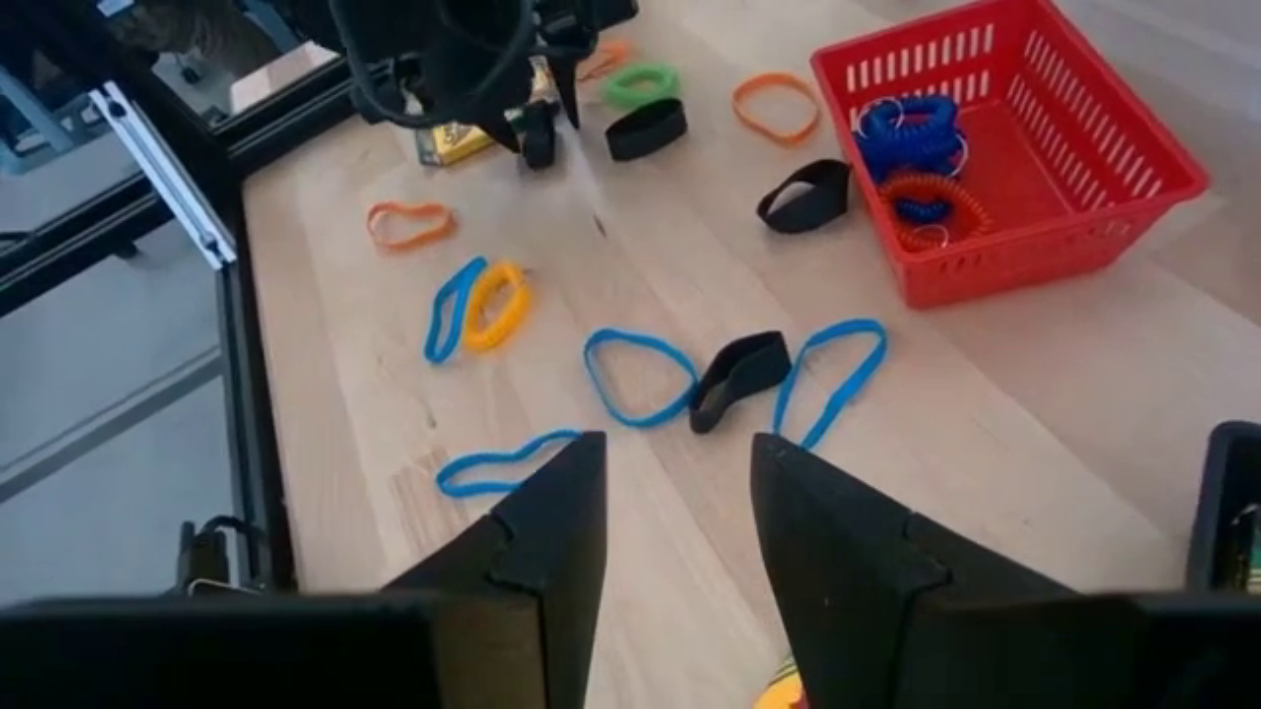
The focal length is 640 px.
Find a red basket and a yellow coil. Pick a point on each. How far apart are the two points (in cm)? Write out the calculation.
Red basket: at (1104, 188), depth: about 28.3 cm
Yellow coil: at (499, 308), depth: about 38.2 cm
Offset across the image: about 29.4 cm
Depth offset = 38.2 - 28.3 = 9.9 cm
Straight-line distance = sqrt(offset across the image^2 + depth offset^2) = sqrt(29.4^2 + 9.9^2) = 31.0 cm
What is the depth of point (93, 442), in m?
1.718
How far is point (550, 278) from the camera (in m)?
0.383
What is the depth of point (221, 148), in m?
0.542
